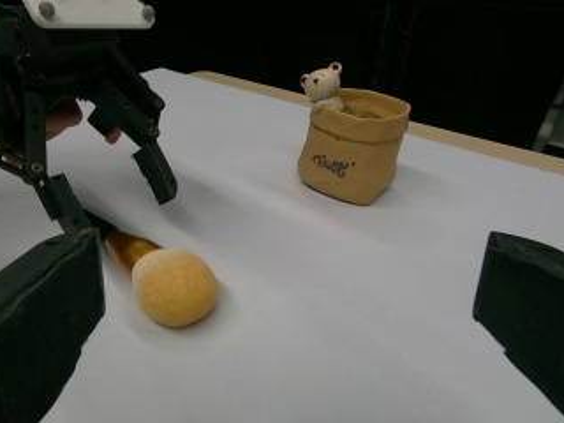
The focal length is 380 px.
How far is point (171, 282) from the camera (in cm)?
21.0
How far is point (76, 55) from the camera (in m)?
0.23
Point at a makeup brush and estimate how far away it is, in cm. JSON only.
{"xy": [173, 279], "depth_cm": 21.1}
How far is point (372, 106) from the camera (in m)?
0.34
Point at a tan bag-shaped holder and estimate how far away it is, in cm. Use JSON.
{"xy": [355, 136], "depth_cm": 29.2}
